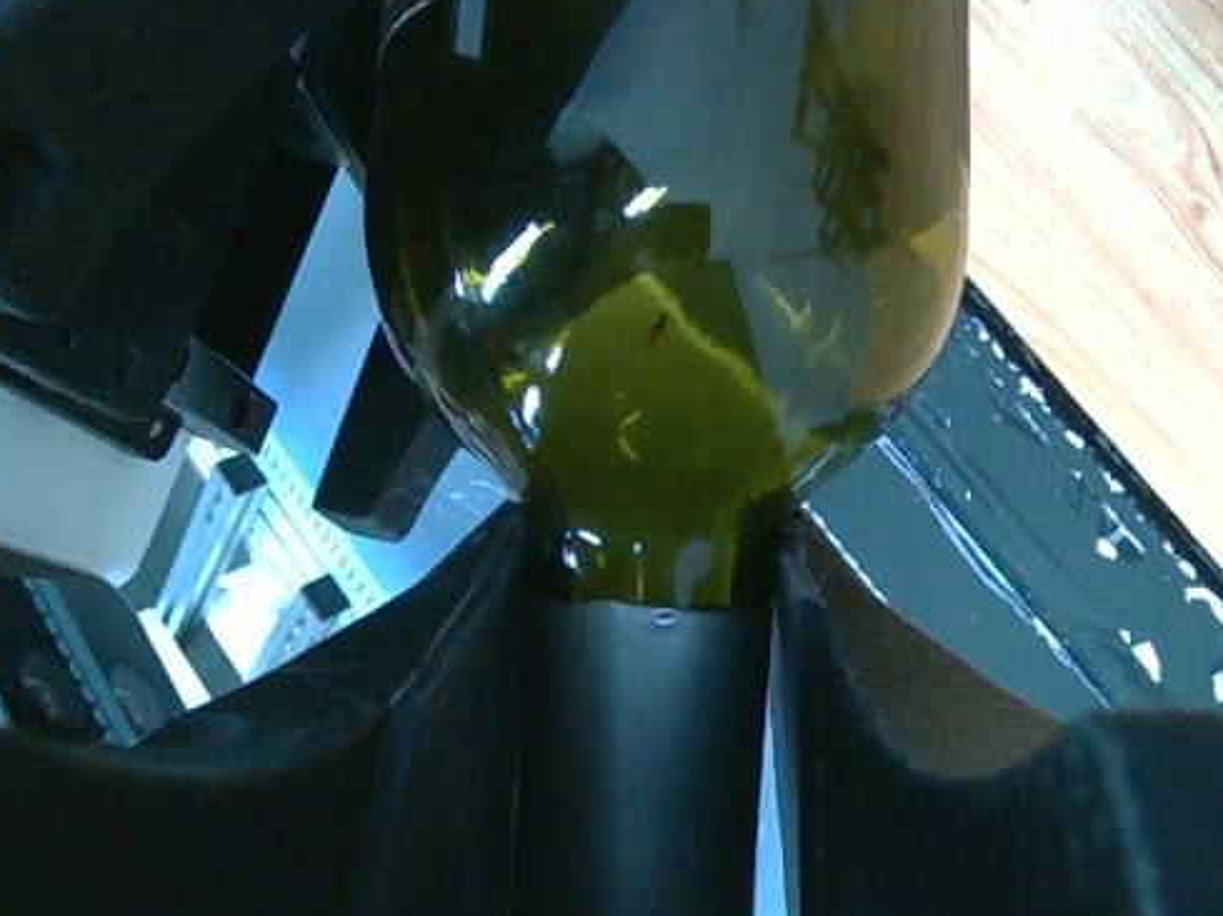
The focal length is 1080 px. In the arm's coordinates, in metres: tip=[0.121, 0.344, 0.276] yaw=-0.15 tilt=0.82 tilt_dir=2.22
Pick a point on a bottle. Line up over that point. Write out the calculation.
Bottle: pixel (669, 173)
Where the gripper would land: (1180, 237)
Error right in the picture ≈ 0.018 m (measured in the arm's xy plane; from this camera angle, the point appears left of the landing spot)
Error up in the picture ≈ 0.051 m
Picture right, in the arm's axes = (cos(yaw), sin(yaw)) = (cos(-0.15), sin(-0.15)) = (0.989, -0.149)
Picture up, in the arm's axes = (-sin(yaw), cos(yaw)) = (0.149, 0.989)
Move = error right × picture right + error up × picture up = 0.018 × (0.989, -0.149) + 0.051 × (0.149, 0.989) = (0.025, 0.048) m
Target = tip + move = (0.121, 0.344) + (0.025, 0.048) = (0.146, 0.392) m
Length of the move = √(0.025² + 0.048²) = 0.054 m
Lined up already (within 0.02 m)? 0.054 ≥ 0.02, so no
